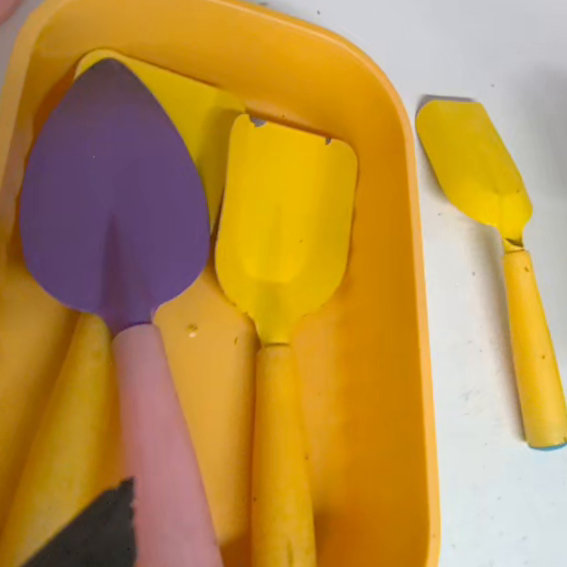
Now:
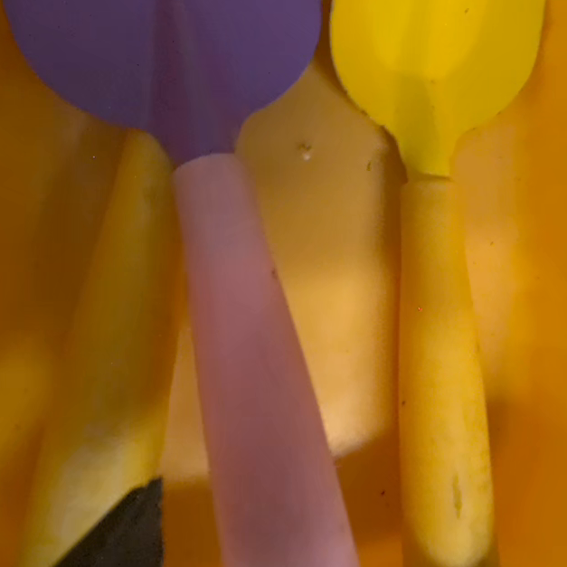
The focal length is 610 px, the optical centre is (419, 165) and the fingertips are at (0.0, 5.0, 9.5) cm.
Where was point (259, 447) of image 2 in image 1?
[165, 492]
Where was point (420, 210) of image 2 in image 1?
[268, 365]
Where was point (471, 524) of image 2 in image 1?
out of view
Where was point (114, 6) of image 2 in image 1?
[83, 240]
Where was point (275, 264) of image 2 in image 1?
[176, 389]
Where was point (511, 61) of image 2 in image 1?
[328, 272]
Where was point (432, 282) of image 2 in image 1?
[275, 411]
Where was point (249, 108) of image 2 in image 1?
[162, 299]
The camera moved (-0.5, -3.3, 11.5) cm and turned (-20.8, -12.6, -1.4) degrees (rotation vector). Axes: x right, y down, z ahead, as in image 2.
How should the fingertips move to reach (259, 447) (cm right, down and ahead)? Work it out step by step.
Same point in image 1: (165, 492)
Lens distortion: small
Corrected for the turn = (165, 492) rotated by (20.8, 12.6, 1.4) degrees = (326, 229)
Disparity in y = 229 − 447 = -218 px
Pixels from centre = 229 − 165 = 64 px
Depth = (focal length × move down − pixels from centre × move ahead) ÷ disparity = (610 × (-3.3) − 64 × 11.5) ÷ (-218) = (-2013 − 736) ÷ (-218) = -2749 ÷ (-218) = 12.6 cm
Right of the camera ≈ -3.3 cm
Down from the camera ≈ 5.4 cm
Offset = (right, down, depth) − fingertips = (-3.3, 5.4, 12.6) − (0.0, 5.0, 9.5) = (-3.3, 0.4, 3.1) cm
Between the fingers? no
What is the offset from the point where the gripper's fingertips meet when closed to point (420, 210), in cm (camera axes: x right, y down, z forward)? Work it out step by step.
Same point in image 1: (268, 365)
Lens distortion: small, but non-square pixels can throw off triangulation
Depth ≈ 17.1 cm
Right of the camera = (x − centre x) × depth ÷ focal length = (420 − 419) × 17.1 ÷ 610 = 0.0 cm
Down from the camera = (y − centre y) × depth ÷ focal length = (210 − 165) × 17.1 ÷ 610 = 1.3 cm
Offset = (right, down, depth) − fingertips = (0.0, 1.3, 17.1) − (0.0, 5.0, 9.5) = (0.0, -3.7, 7.6) cm
Between the fingers? no
